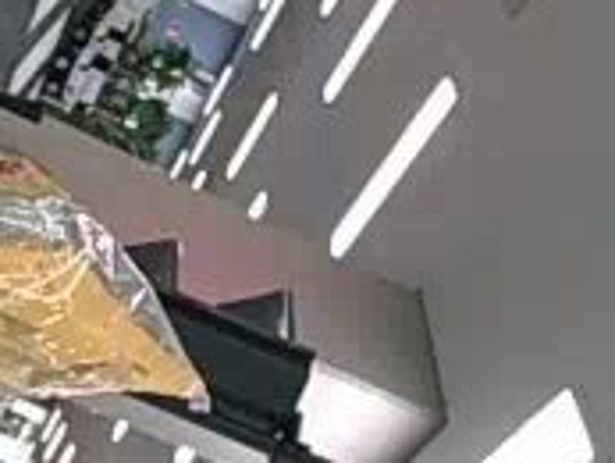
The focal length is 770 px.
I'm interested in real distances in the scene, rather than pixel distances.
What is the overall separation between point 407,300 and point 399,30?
2.89 meters

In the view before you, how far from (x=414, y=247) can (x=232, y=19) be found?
11874mm

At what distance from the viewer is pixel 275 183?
709.9cm

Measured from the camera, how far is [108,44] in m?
9.99

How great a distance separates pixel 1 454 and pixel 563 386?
36.076ft

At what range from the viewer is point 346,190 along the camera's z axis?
17.053 ft

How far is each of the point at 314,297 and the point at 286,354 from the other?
1176 millimetres

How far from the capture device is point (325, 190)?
5.64m

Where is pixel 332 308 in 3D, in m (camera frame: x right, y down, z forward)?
(0.084, 0.307, 3.156)

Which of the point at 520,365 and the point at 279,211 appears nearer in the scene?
the point at 520,365

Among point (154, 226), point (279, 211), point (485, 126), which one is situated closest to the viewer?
point (154, 226)

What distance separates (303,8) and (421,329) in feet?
24.65

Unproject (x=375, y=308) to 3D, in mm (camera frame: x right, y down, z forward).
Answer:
(263, 319, 3309)

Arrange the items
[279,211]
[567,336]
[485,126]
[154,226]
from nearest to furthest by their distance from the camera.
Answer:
[567,336] < [154,226] < [485,126] < [279,211]

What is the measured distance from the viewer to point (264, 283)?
3054 millimetres

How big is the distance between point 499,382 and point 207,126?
425.72 inches

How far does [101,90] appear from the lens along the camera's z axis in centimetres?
972.7

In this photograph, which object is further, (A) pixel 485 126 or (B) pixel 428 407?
(A) pixel 485 126

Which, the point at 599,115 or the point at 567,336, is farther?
the point at 599,115

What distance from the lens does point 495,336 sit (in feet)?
9.58

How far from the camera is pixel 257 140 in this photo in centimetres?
887.1

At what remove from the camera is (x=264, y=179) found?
24.754ft

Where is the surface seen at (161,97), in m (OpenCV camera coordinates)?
(-2.067, -1.876, 10.671)
